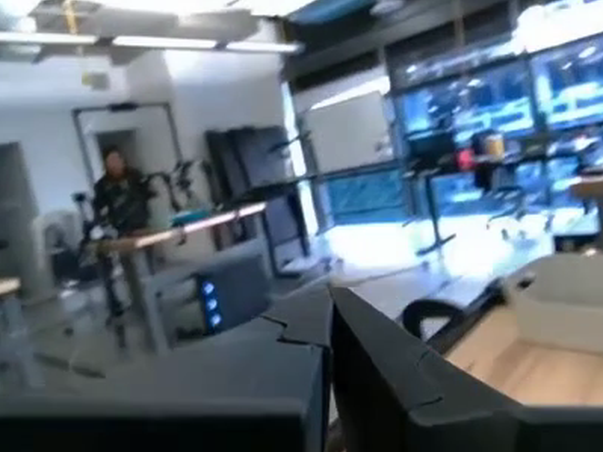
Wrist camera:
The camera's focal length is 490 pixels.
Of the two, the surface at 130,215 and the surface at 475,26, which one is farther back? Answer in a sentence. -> Looking at the surface at 130,215 and the surface at 475,26, the one further back is the surface at 475,26.
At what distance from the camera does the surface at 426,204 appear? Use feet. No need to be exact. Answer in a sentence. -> From the look of it, the surface at 426,204 is 15 feet from the camera.
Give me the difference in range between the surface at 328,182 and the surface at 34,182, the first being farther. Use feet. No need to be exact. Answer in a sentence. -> The depth offset of the surface at 328,182 relative to the surface at 34,182 is 3 feet.
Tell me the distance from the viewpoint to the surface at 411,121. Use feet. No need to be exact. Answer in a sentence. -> Along the camera's viewing axis, the surface at 411,121 is 15 feet out.
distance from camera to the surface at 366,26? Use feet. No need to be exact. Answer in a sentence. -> The distance between the lens and the surface at 366,26 is 16 feet.
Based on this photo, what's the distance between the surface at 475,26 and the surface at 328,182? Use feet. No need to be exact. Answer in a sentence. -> The surface at 475,26 and the surface at 328,182 sit about 6 feet from each other.
